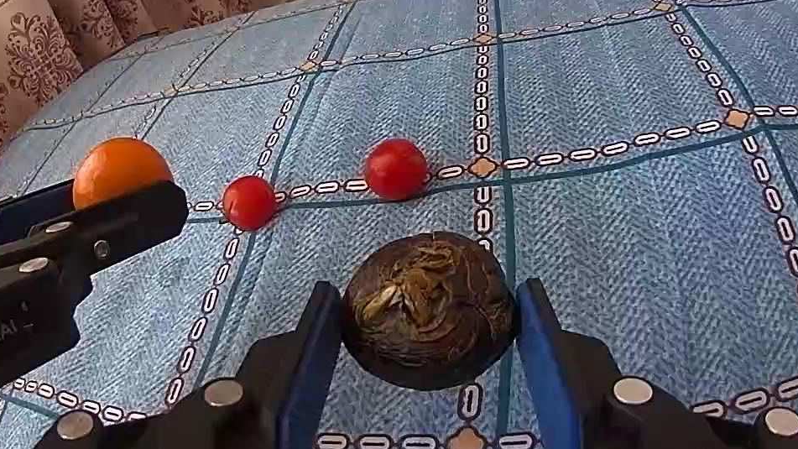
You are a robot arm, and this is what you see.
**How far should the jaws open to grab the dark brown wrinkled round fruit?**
1.5 inches.

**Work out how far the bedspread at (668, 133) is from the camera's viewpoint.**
8.9 inches.

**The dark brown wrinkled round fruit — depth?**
4.2 inches.

